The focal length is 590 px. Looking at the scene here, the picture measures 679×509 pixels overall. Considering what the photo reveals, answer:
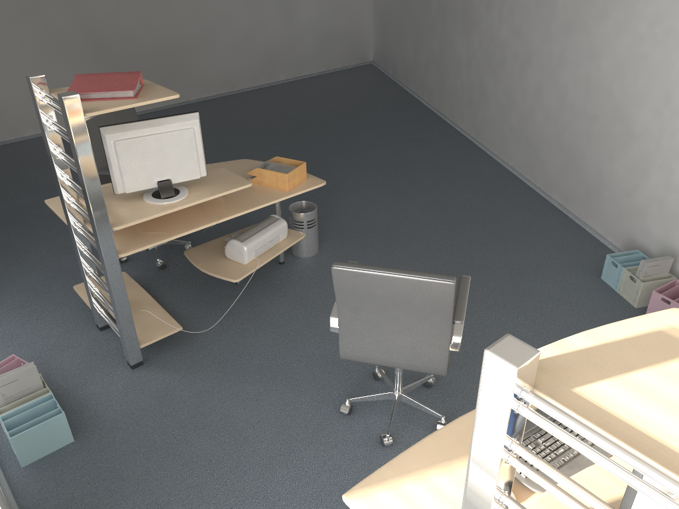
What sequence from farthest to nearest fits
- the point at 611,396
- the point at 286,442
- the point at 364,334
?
the point at 286,442, the point at 364,334, the point at 611,396

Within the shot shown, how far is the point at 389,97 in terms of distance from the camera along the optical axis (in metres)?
8.00

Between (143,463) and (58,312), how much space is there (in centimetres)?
152

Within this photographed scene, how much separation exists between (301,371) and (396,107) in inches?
200

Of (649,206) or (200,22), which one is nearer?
(649,206)

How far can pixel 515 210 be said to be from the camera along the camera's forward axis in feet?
16.5

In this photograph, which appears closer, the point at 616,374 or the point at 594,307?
the point at 616,374

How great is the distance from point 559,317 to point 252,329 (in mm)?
1933

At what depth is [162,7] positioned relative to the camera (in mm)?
7203

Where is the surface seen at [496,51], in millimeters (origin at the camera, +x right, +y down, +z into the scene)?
(1544, -1993, 5766)

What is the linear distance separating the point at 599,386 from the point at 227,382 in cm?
246

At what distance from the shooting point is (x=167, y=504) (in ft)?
8.53

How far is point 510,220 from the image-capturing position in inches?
192

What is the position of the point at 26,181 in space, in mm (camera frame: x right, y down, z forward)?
(-3035, -711, 5708)

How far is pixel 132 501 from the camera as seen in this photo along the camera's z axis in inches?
103

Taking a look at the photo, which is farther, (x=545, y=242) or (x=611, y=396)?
(x=545, y=242)

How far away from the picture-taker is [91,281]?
3493 millimetres

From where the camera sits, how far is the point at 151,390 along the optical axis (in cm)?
321

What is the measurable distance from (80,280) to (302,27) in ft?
19.1

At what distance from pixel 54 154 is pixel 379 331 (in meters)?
1.95

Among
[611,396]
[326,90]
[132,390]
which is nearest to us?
[611,396]

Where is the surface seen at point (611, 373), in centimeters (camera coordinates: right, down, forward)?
(53, 23, 115)

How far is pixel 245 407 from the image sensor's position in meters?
3.09
